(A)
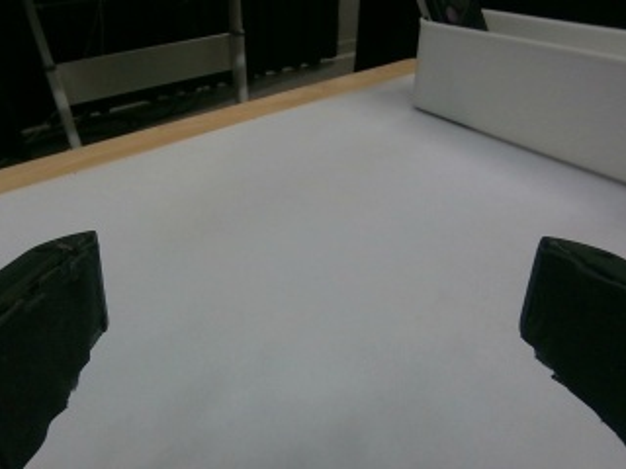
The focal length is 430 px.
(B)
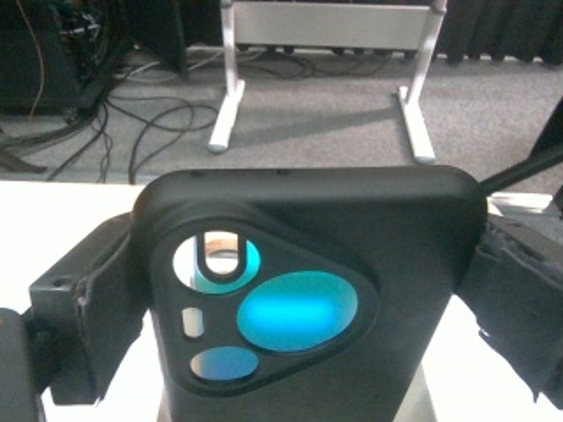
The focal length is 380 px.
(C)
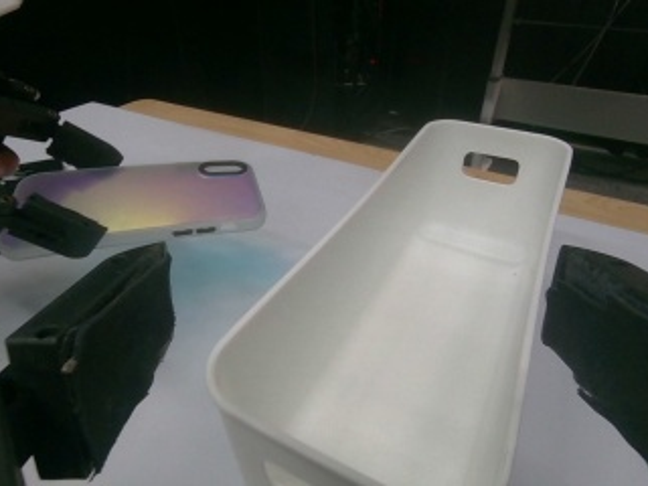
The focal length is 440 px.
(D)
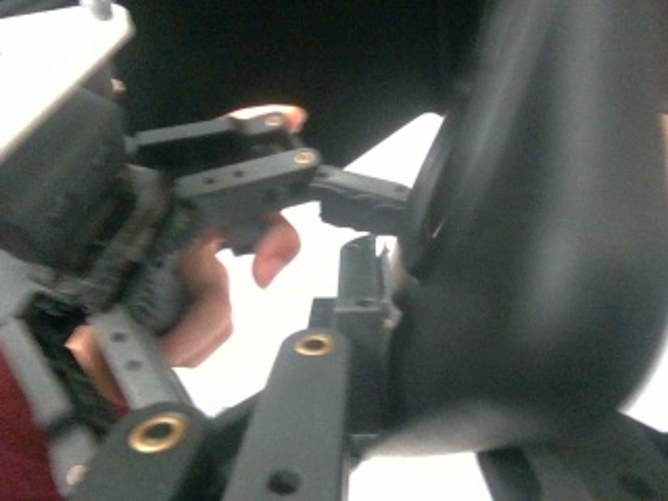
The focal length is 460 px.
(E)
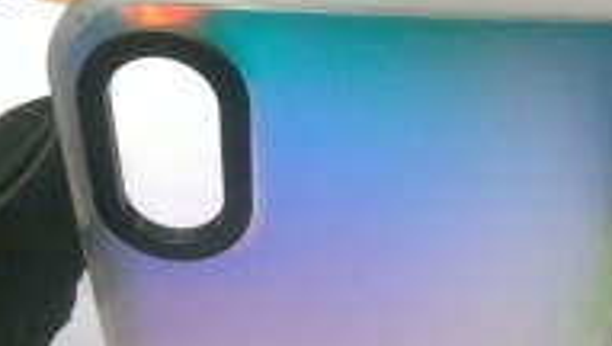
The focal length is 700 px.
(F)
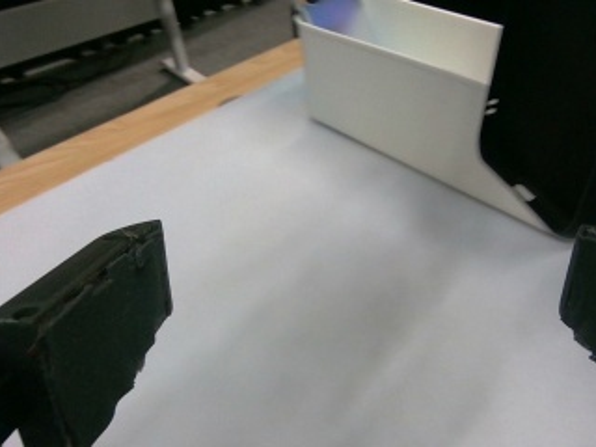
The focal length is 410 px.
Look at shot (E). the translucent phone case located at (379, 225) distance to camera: 7.8 centimeters.
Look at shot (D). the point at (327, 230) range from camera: 50.9 centimeters.
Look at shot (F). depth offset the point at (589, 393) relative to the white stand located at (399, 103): -9.5 centimeters.
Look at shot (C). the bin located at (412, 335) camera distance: 28.1 centimeters.
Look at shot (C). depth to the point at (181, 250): 36.0 centimeters.
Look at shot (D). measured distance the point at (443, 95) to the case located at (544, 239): 153.6 centimeters.
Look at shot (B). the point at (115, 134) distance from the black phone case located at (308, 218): 157.3 centimeters.
